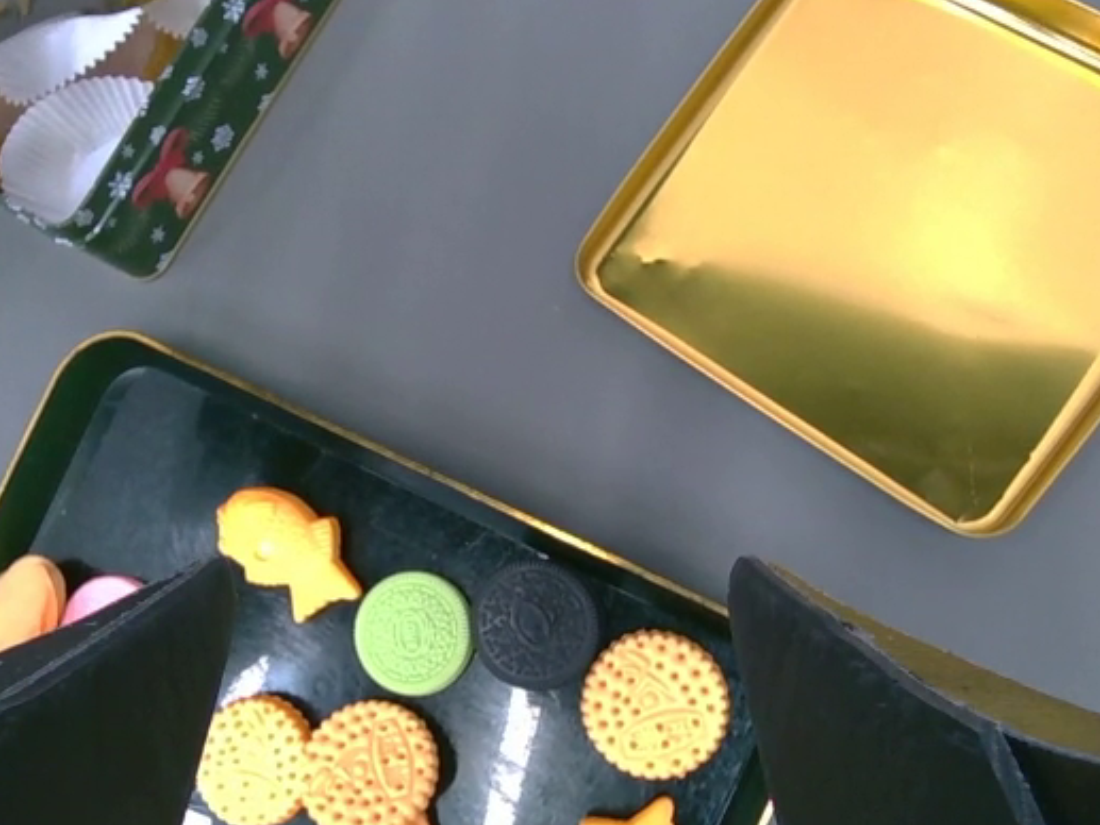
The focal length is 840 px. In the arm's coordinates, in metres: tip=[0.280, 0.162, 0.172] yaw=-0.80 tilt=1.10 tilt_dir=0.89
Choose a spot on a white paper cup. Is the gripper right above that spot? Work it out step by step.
White paper cup: pixel (62, 143)
Going straight down, the gripper lands at: (579, 609)
Offset right in the image ~ -0.209 m
Offset up in the image ~ 0.192 m
Image right, in the arm's axes = (cos(yaw), sin(yaw)) = (cos(-0.80), sin(-0.80)) = (0.697, -0.717)
Image up, in the arm's axes = (-sin(yaw), cos(yaw)) = (0.717, 0.697)
Move = offset right * image right + offset up * image up = -0.209 * (0.697, -0.717) + 0.192 * (0.717, 0.697) = (-0.008, 0.284) m
New position = tip + move = (0.280, 0.162) + (-0.008, 0.284) = (0.272, 0.446) m
Length of the move = sqrt((-0.008)**2 + 0.284**2) = 0.284 m
Lined up (within 0.02 m)? 0.284 >= 0.02, so no
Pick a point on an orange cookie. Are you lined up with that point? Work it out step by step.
Orange cookie: pixel (654, 702)
Going straight down, the gripper lands at: (579, 609)
Offset right in the image ~ 0.024 m
Offset up in the image ~ -0.031 m
Image right, in the arm's axes = (cos(yaw), sin(yaw)) = (cos(-0.80), sin(-0.80)) = (0.697, -0.717)
Image up, in the arm's axes = (-sin(yaw), cos(yaw)) = (0.717, 0.697)
Move = offset right * image right + offset up * image up = 0.024 * (0.697, -0.717) + (-0.031) * (0.717, 0.697) = (-0.005, -0.039) m
New position = tip + move = (0.280, 0.162) + (-0.005, -0.039) = (0.275, 0.123) m
Length of the move = sqrt((-0.005)**2 + (-0.039)**2) = 0.039 m
Lined up (within 0.02 m)? 0.039 >= 0.02, so no
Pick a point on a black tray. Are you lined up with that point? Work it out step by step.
Black tray: pixel (143, 436)
Going straight down, the gripper lands at: (579, 609)
Offset right in the image ~ -0.183 m
Offset up in the image ~ 0.073 m
Image right, in the arm's axes = (cos(yaw), sin(yaw)) = (cos(-0.80), sin(-0.80)) = (0.697, -0.717)
Image up, in the arm's axes = (-sin(yaw), cos(yaw)) = (0.717, 0.697)
Move = offset right * image right + offset up * image up = -0.183 * (0.697, -0.717) + 0.073 * (0.717, 0.697) = (-0.075, 0.182) m
New position = tip + move = (0.280, 0.162) + (-0.075, 0.182) = (0.205, 0.344) m
Length of the move = sqrt((-0.075)**2 + 0.182**2) = 0.197 m
Lined up (within 0.02 m)? 0.197 >= 0.02, so no
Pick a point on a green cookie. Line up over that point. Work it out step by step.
Green cookie: pixel (411, 636)
Going straight down, the gripper lands at: (579, 609)
Offset right in the image ~ -0.062 m
Offset up in the image ~ -0.009 m
Image right, in the arm's axes = (cos(yaw), sin(yaw)) = (cos(-0.80), sin(-0.80)) = (0.697, -0.717)
Image up, in the arm's axes = (-sin(yaw), cos(yaw)) = (0.717, 0.697)
Move = offset right * image right + offset up * image up = -0.062 * (0.697, -0.717) + (-0.009) * (0.717, 0.697) = (-0.050, 0.038) m
New position = tip + move = (0.280, 0.162) + (-0.050, 0.038) = (0.230, 0.200) m
Length of the move = sqrt((-0.050)**2 + 0.038**2) = 0.063 m
Lined up before moving (within 0.02 m)? 0.063 >= 0.02, so no
